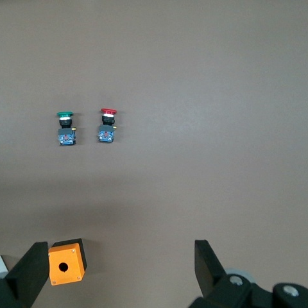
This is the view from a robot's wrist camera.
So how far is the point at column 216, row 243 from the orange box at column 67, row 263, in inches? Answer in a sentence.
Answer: Measured in 3D, the distance from the point at column 216, row 243 to the orange box at column 67, row 263 is 14.6 in.
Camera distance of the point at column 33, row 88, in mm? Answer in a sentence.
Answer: From the viewpoint of this photo, the point at column 33, row 88 is 593 mm away.
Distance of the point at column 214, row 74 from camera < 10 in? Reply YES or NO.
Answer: NO
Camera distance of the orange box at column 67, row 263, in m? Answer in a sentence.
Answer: Along the camera's viewing axis, the orange box at column 67, row 263 is 0.558 m out.
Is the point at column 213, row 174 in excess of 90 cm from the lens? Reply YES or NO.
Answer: NO
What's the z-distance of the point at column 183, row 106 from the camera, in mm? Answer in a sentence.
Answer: The distance from the camera to the point at column 183, row 106 is 618 mm.
